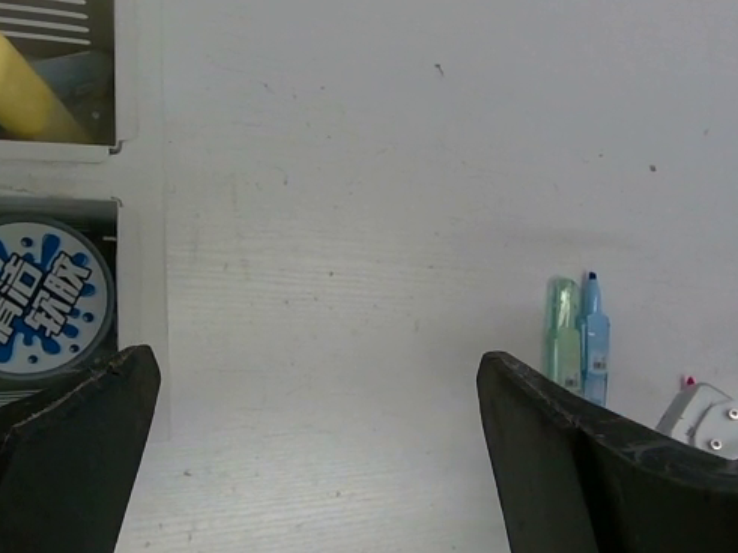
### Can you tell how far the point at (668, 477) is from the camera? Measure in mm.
70 millimetres

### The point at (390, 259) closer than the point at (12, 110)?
Nope

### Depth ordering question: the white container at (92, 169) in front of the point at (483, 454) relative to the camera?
Yep

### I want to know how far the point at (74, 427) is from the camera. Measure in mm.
102 millimetres

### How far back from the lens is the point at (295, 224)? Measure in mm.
365 millimetres

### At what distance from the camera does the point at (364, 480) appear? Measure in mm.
373 millimetres

